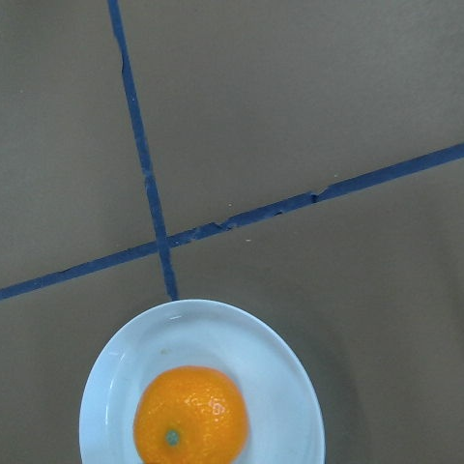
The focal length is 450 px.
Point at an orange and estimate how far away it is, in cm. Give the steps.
Location: (191, 420)
Edge pixels: (135, 415), (246, 415)
Apparent size = 246 - 135 = 111 px
Actual size: about 7.4 cm
Depth = focal length * actual size / apparent size = 450 * 7.4 / 111 = 30.0 cm
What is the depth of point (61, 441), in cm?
36.6
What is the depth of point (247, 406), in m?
0.320
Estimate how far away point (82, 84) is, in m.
0.405
